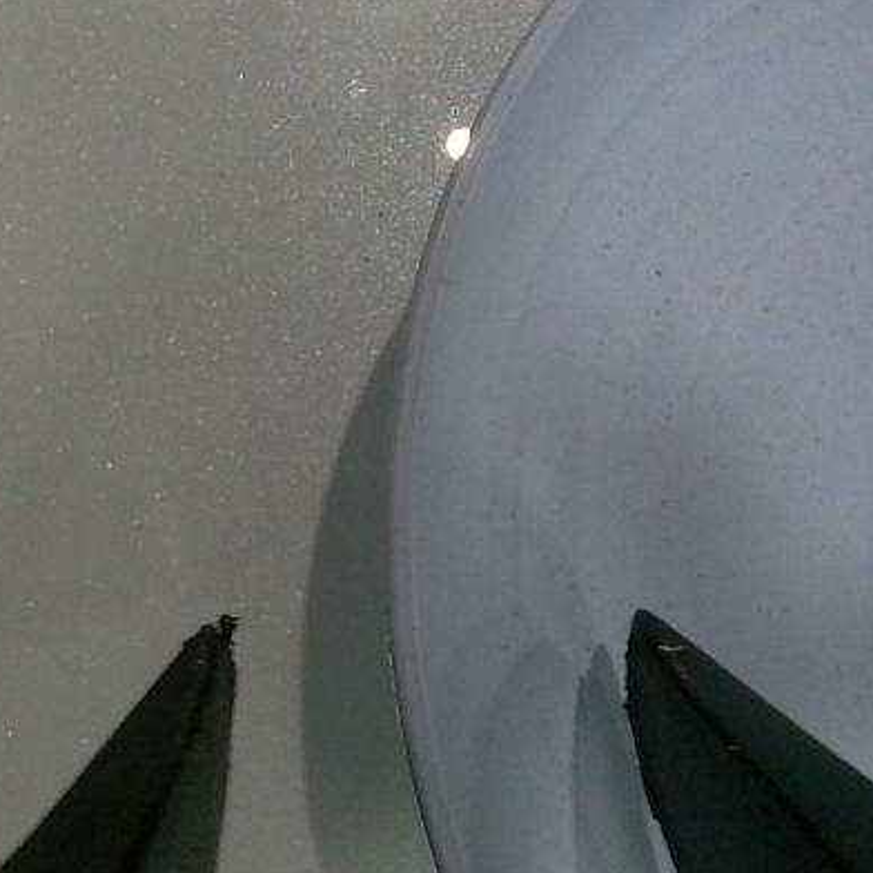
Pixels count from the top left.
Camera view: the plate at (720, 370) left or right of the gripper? Pretty sure it's right.
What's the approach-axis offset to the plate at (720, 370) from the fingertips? 1.1in along the approach axis.
